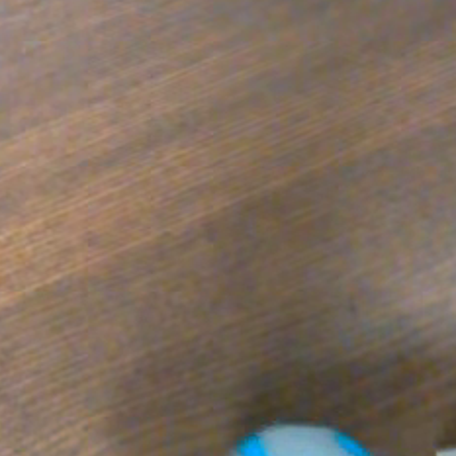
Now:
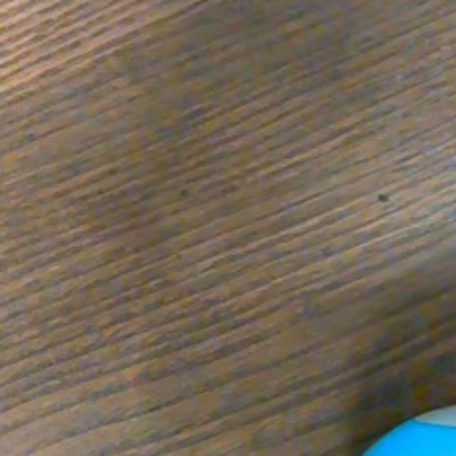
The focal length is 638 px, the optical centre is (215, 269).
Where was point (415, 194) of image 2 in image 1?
[373, 308]
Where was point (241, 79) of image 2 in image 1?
[272, 240]
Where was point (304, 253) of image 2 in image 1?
[307, 340]
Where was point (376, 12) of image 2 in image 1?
[349, 204]
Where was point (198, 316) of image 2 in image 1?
[244, 375]
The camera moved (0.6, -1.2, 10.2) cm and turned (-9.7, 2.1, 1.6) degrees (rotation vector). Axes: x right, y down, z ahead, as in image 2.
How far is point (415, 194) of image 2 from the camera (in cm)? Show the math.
Same point in image 1: (373, 308)
Lens distortion: small
Without the rotation = (373, 308) rotated by (9.7, -2.1, -1.6) degrees = (349, 196)
Disparity in x = 349 − 415 = -66 px
Pixels from centre = 349 − 215 = 134 px
Depth = (focal length × move right − pixels from centre × move ahead) ÷ disparity = (638 × 0.6 − 134 × 10.2) ÷ (-66) = (382.8 − 1366.8) ÷ (-66) = -984 ÷ (-66) = 14.9 cm
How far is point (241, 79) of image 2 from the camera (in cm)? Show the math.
Same point in image 1: (272, 240)
Lens distortion: small
Without the rotation = (272, 240) rotated by (9.7, -2.1, -1.6) degrees = (247, 129)
Disparity in y = 129 − 79 = 50 px
Pixels from centre = 129 − 269 = -140 px
Depth = (focal length × move down − pixels from centre × move ahead) ÷ disparity = (638 × (-1.2) − (-140) × 10.2) ÷ 50 = (-765.6 − (-1428)) ÷ 50 = 662.4 ÷ 50 = 13.2 cm
